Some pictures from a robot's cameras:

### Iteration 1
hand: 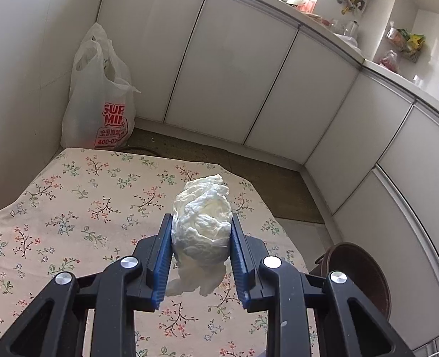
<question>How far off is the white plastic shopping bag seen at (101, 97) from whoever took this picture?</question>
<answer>0.633 meters</answer>
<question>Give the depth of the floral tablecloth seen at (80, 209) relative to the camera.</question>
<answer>0.312 meters</answer>
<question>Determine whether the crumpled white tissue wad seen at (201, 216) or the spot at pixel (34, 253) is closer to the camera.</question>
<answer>The crumpled white tissue wad seen at (201, 216)</answer>

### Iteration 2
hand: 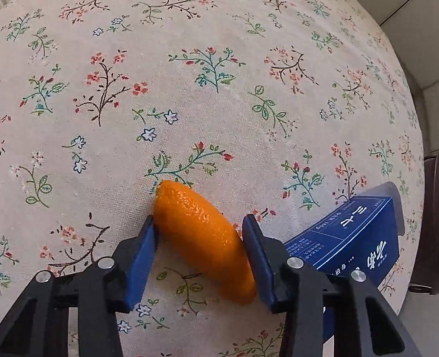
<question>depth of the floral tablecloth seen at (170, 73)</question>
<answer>0.139 meters</answer>
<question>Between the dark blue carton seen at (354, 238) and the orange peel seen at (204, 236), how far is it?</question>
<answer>0.090 meters</answer>
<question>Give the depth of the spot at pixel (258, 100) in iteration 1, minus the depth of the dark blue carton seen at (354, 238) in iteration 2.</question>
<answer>0.823 meters</answer>
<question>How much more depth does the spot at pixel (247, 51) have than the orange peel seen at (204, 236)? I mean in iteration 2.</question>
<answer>0.058 meters</answer>

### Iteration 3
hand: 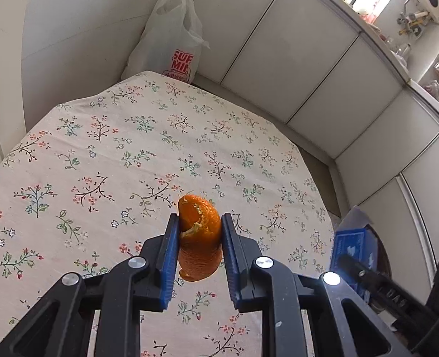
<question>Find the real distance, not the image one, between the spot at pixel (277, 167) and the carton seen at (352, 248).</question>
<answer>0.290 meters</answer>
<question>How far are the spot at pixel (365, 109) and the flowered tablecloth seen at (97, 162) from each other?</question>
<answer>1.215 meters</answer>
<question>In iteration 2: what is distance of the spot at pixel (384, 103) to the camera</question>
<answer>0.212 meters</answer>
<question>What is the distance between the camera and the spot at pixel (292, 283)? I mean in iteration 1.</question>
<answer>0.067 meters</answer>

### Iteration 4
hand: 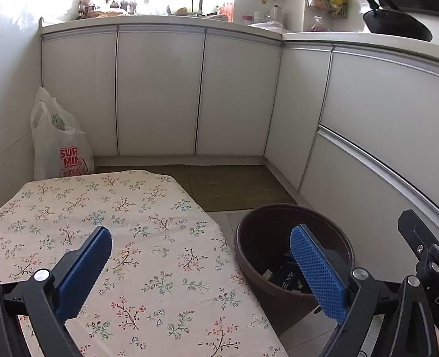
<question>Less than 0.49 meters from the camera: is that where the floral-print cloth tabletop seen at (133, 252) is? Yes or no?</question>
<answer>Yes</answer>
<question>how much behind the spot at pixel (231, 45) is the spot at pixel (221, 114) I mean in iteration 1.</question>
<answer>0.204 meters</answer>
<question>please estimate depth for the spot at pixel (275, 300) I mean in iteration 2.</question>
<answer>0.065 meters</answer>
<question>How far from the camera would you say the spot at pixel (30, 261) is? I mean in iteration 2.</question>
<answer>0.094 meters</answer>
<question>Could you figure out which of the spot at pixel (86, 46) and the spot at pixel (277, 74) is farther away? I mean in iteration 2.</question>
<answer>The spot at pixel (277, 74)</answer>
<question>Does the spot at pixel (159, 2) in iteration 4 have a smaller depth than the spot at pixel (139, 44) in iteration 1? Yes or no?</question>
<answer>No</answer>
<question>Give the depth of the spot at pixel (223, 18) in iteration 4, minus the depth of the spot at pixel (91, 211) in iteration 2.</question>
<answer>0.767 meters</answer>
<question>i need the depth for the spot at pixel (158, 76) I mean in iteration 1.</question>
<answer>0.807 meters</answer>
